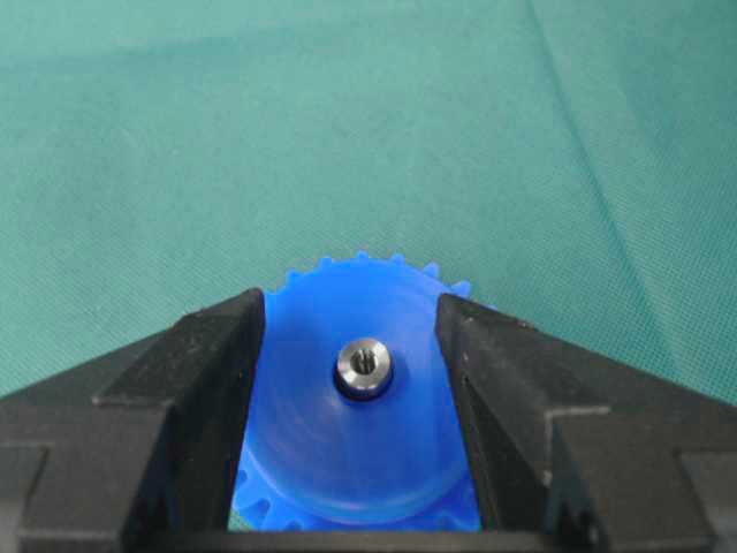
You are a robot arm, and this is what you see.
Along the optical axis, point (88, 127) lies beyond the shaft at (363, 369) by 97 mm.
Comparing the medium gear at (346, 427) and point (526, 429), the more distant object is the medium gear at (346, 427).
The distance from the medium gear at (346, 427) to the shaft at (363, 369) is 13 mm.
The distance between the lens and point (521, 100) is 260 mm.
